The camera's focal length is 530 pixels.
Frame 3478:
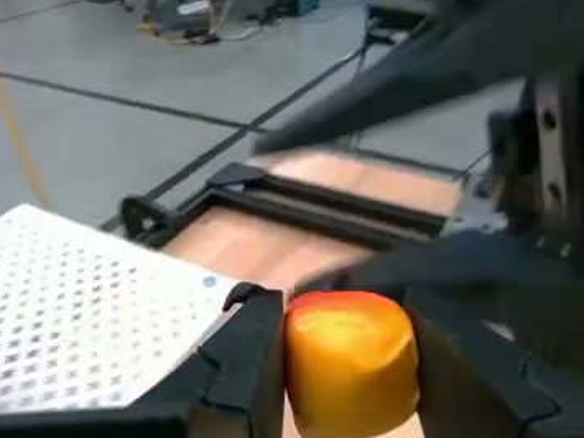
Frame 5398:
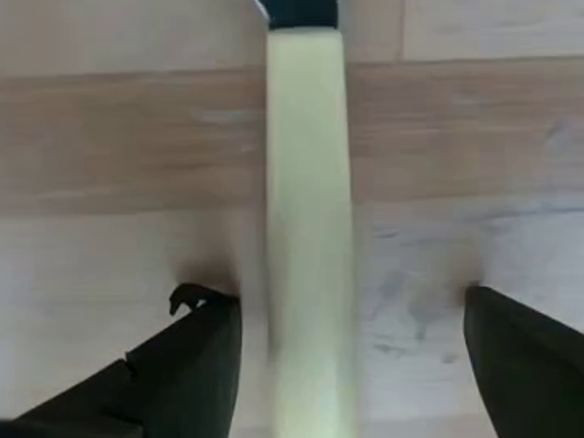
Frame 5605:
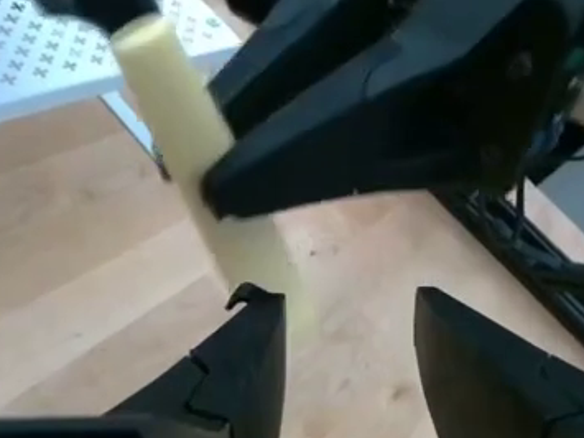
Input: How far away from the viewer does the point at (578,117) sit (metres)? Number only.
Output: 0.12
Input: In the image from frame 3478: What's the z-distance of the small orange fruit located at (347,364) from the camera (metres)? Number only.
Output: 0.09
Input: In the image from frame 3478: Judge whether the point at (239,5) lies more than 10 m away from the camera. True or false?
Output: false
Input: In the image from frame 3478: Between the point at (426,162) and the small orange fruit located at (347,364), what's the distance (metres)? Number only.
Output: 2.59
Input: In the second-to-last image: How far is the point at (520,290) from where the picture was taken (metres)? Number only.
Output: 0.11
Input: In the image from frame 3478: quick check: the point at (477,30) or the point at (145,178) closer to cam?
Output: point at (477,30)
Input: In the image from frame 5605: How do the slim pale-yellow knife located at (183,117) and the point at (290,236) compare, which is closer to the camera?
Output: slim pale-yellow knife located at (183,117)
